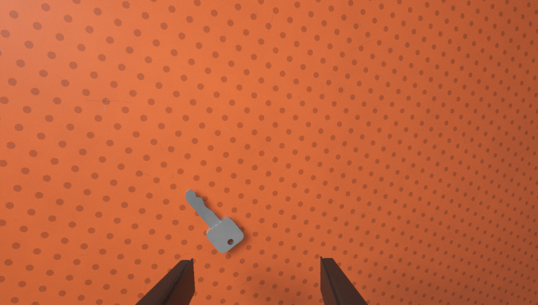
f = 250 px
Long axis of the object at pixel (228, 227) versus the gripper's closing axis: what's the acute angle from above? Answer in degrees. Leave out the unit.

57

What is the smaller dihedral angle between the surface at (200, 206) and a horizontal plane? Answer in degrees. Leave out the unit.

1

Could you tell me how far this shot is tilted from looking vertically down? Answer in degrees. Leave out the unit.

16

